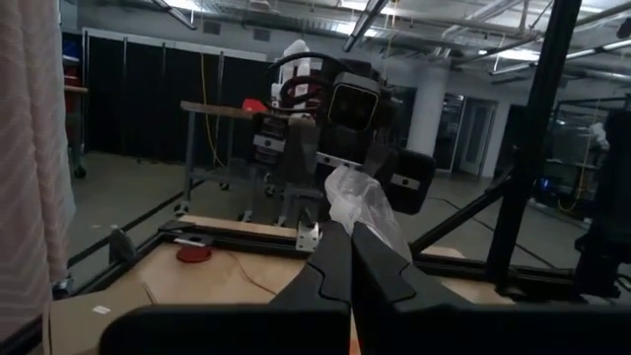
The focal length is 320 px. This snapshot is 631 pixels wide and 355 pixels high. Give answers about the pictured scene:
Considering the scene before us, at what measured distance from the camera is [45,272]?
1.093 m

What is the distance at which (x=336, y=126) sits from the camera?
1.074 ft

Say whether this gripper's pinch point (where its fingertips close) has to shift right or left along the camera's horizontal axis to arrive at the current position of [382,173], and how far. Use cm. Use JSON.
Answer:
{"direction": "right", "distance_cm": 4.9}

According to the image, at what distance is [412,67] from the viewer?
5.069 meters

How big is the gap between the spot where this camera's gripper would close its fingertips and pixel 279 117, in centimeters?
22.4

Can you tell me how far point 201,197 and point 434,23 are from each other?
361.7 cm

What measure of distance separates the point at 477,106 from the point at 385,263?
18.900 ft

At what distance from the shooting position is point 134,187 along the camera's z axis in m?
3.403

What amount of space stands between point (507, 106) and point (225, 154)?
446.9 cm

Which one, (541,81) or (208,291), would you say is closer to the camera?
(208,291)

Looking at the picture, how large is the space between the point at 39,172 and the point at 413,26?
4.720m

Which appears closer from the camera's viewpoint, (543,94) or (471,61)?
(543,94)

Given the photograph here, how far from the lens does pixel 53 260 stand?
121.3cm

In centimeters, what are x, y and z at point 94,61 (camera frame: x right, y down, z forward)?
(-305.7, -162.4, 431.9)

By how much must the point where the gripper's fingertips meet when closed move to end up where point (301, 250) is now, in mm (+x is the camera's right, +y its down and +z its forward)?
(-45, 131, 572)

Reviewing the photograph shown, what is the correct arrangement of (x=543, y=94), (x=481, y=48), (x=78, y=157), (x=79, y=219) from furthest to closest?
(x=481, y=48)
(x=78, y=157)
(x=79, y=219)
(x=543, y=94)

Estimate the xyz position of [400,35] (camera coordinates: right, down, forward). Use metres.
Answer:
(1.249, -2.182, 4.768)

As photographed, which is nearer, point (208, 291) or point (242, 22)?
point (208, 291)

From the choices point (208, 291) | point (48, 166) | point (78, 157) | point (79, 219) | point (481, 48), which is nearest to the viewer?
point (208, 291)

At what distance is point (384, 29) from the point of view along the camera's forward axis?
15.219 feet

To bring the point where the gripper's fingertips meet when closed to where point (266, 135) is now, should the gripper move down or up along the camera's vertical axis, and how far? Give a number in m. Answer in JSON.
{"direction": "up", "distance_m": 0.063}

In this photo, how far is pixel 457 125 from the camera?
510.4cm

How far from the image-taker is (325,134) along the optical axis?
1.064 ft

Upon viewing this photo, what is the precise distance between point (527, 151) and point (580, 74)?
5.419m

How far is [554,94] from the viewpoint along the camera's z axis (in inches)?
23.77

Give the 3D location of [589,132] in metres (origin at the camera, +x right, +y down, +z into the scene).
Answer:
(3.879, -0.681, 4.508)

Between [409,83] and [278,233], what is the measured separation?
4887 mm
